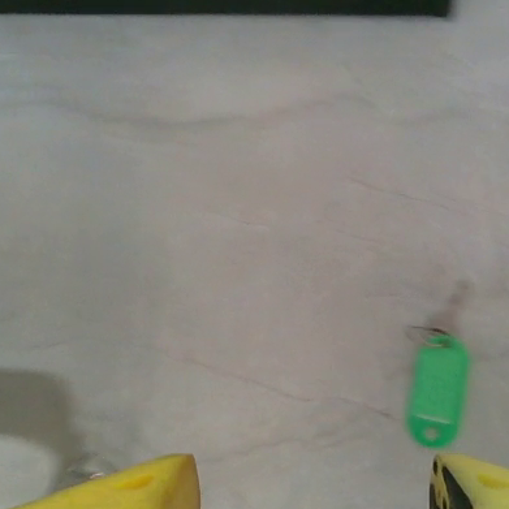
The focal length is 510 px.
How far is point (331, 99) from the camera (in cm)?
30.6
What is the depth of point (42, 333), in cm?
26.7
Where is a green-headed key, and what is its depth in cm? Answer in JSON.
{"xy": [438, 388], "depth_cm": 22.0}
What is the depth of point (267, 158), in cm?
29.5
